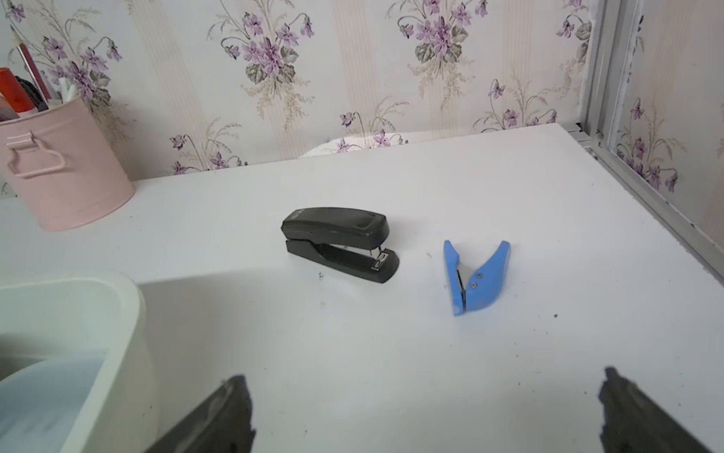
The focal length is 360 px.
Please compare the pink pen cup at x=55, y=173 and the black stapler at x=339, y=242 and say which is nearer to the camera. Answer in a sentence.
The black stapler is closest.
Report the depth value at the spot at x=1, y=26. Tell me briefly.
Roughly 47.0 centimetres.
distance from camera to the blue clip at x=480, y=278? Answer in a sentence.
The blue clip at x=480, y=278 sits about 24.6 centimetres away.
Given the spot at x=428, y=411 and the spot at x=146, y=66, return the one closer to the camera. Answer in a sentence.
The closer one is the spot at x=428, y=411.
